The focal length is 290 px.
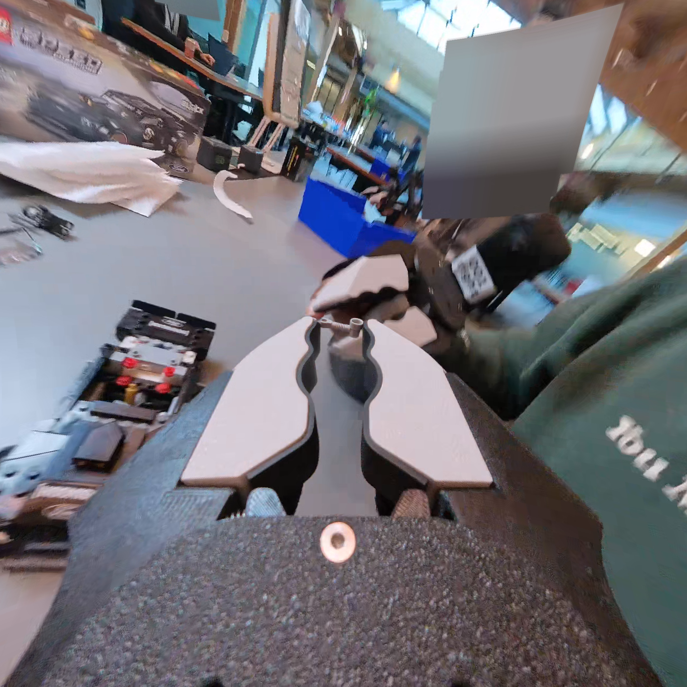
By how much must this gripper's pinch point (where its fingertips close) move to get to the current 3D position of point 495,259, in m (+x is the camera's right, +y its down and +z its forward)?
(0.116, -0.054, 0.074)

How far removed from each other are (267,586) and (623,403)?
0.31 m

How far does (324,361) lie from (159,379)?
0.17m

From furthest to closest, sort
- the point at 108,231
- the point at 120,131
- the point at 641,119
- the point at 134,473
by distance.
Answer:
the point at 641,119, the point at 120,131, the point at 108,231, the point at 134,473

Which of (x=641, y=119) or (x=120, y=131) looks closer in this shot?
(x=120, y=131)

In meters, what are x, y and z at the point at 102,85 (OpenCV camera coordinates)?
(-0.326, -0.349, 0.389)

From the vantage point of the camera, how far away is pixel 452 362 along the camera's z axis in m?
0.35

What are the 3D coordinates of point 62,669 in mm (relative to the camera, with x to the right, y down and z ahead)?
(-36, 41, 37)

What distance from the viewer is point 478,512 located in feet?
0.19

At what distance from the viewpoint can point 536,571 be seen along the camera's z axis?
0.161 ft

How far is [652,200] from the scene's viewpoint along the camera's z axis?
4174 millimetres

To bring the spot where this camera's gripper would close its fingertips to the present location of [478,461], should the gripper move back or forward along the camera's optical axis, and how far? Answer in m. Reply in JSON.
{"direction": "back", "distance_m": 0.076}

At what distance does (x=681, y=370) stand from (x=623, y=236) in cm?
588.5

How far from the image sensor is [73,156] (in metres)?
0.32

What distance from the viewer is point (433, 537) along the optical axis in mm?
50

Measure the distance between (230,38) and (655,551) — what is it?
5.98 meters

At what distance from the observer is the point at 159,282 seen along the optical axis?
1.016ft

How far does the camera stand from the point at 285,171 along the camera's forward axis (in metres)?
1.06

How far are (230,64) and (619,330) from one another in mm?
3749

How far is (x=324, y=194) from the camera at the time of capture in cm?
67.5

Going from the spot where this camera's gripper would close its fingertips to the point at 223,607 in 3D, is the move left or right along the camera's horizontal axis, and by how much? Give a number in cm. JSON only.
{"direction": "left", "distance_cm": 1.6}

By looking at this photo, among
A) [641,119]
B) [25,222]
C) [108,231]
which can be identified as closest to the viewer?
[25,222]

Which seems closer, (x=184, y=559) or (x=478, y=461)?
(x=184, y=559)

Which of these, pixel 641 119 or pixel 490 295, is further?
pixel 641 119

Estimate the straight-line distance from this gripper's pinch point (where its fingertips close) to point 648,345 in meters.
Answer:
0.28

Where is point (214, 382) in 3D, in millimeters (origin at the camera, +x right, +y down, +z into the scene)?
(-40, 12, 88)

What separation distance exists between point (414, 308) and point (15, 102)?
21.72 inches
